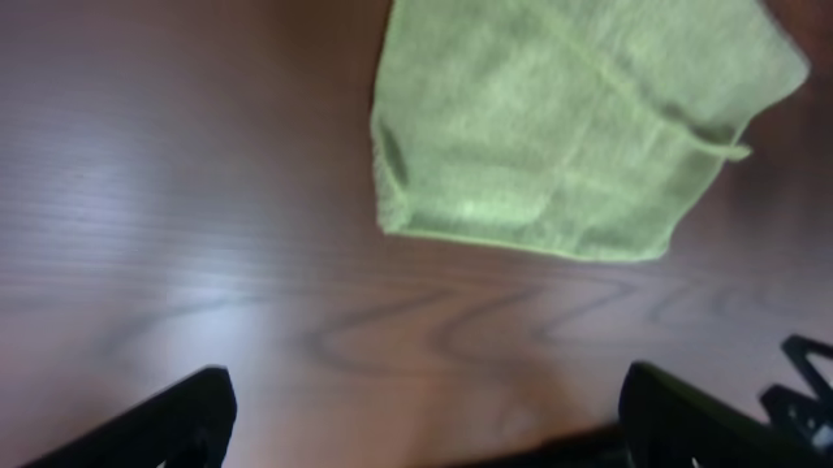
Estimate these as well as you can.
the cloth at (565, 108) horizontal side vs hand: Right
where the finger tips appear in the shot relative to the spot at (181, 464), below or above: Above
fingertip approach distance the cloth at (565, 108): 8 inches
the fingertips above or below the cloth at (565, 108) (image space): Below
